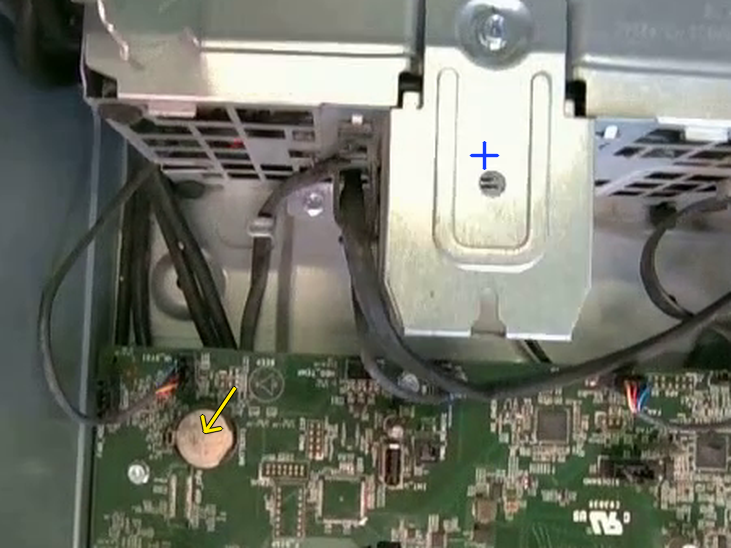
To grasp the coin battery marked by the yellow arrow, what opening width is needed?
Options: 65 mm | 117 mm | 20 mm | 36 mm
20 mm
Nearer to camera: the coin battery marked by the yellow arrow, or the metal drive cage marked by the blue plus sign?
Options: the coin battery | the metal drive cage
the metal drive cage
